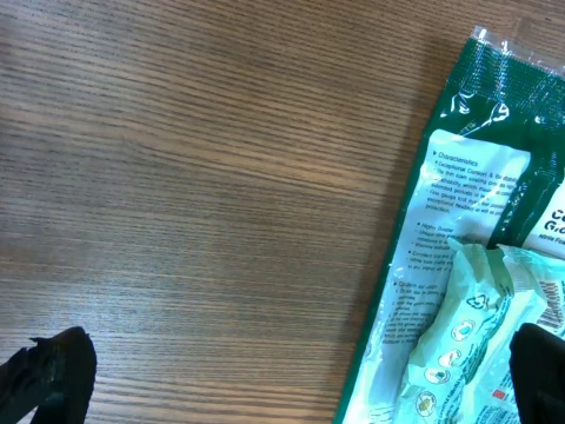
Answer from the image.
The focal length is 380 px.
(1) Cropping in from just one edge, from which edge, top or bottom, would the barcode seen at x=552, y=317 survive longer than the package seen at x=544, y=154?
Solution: Top.
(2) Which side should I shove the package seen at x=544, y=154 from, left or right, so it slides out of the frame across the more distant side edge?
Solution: Right.
